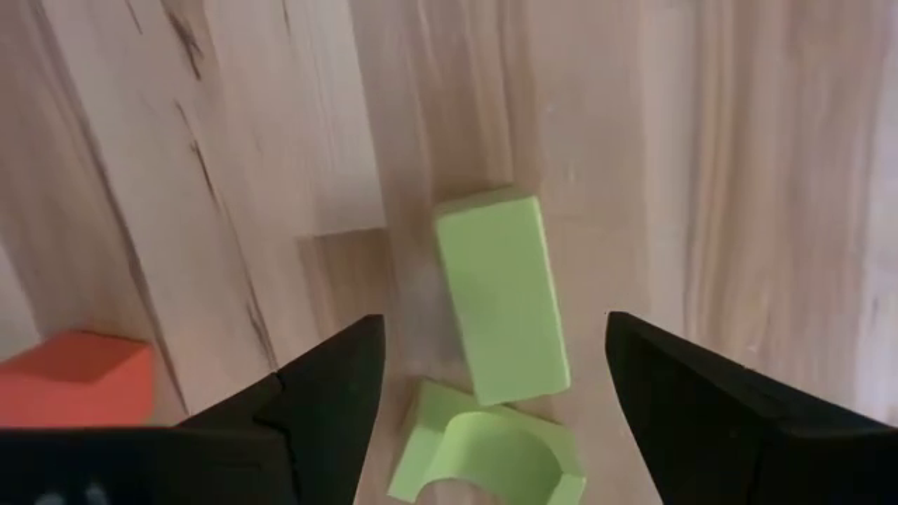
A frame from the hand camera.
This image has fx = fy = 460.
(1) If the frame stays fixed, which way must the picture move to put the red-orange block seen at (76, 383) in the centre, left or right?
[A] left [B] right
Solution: [B] right
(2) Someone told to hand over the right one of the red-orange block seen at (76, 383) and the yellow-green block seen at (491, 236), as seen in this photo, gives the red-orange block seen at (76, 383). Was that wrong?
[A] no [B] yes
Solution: [B] yes
